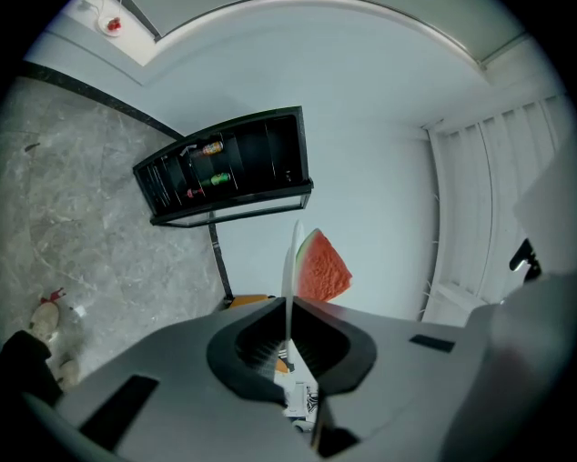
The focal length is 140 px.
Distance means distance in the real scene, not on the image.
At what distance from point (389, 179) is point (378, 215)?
385 millimetres

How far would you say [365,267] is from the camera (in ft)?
4.437

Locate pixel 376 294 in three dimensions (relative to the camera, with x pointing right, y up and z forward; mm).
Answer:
(1079, -778, 1432)

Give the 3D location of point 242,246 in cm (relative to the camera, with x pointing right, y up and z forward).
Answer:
(-46.1, -16.0, 133.4)

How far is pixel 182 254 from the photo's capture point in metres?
0.964

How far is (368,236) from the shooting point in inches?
50.14

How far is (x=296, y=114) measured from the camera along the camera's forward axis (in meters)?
0.490

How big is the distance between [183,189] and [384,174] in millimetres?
1700

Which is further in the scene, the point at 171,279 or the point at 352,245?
the point at 352,245

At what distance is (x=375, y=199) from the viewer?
1.187 metres

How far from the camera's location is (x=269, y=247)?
133.1 cm

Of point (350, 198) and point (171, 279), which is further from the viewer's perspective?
point (350, 198)

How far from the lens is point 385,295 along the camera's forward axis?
4.717 feet

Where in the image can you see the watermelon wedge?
(322,269)

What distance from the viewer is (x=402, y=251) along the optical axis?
51.63 inches

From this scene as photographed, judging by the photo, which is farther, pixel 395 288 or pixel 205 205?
pixel 395 288

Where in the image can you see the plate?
[290, 264]

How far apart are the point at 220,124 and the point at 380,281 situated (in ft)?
6.517

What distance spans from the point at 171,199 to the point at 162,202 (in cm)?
6.9
